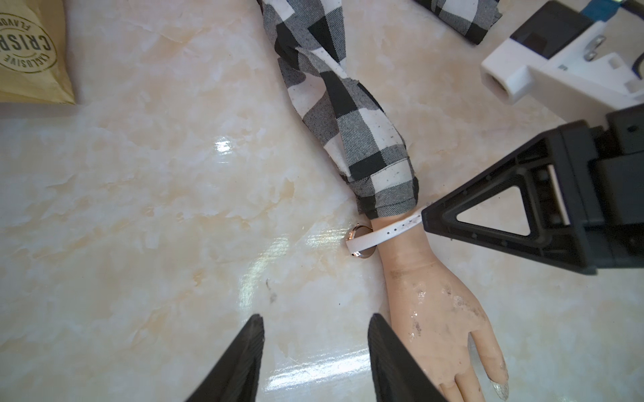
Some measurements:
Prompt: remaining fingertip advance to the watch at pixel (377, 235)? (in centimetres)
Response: approx. 9.2 cm

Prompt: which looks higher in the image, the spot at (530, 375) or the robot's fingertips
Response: the robot's fingertips

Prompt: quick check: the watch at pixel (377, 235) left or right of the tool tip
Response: right

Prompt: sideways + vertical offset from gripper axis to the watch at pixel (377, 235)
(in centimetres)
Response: 4.8 cm to the right and 2.3 cm down

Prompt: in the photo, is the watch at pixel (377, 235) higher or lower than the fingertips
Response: higher

